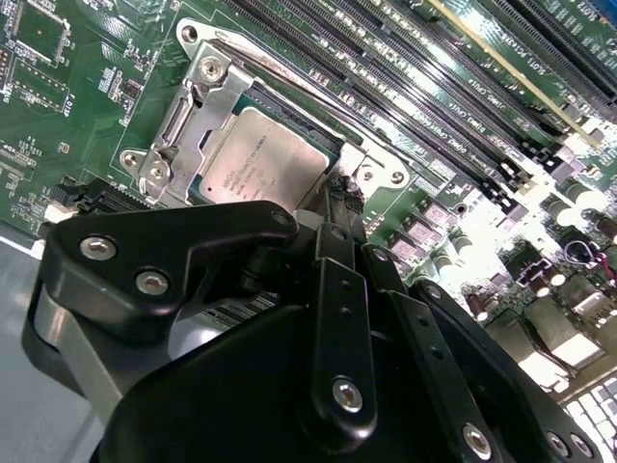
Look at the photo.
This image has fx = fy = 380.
Ranking point (147, 15) and point (283, 433) by depth, the farther comes out as point (147, 15).
The range from the camera to point (182, 82) is 13.6 centimetres.
Between point (79, 30) and point (131, 313), the one lying at greater depth is point (79, 30).
The camera is separated from point (53, 371) by 7.8 centimetres.
